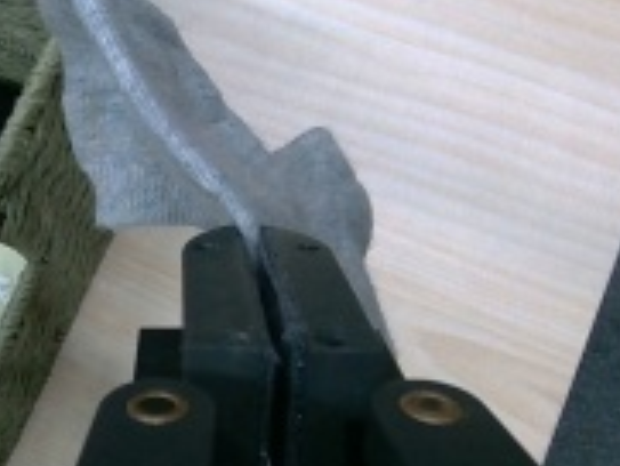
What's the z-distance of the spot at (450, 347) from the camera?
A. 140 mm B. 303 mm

B

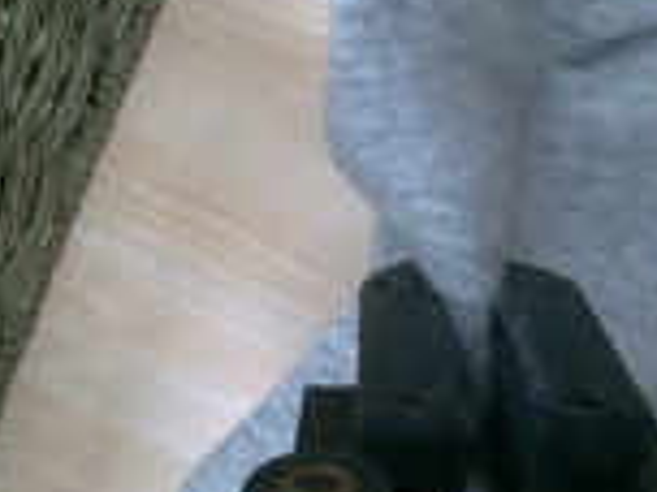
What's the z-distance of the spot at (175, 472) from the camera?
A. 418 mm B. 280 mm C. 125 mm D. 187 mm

D

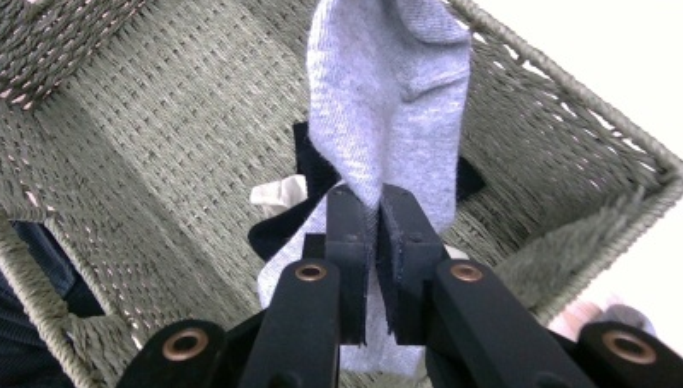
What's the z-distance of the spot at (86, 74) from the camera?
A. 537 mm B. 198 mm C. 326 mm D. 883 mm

C

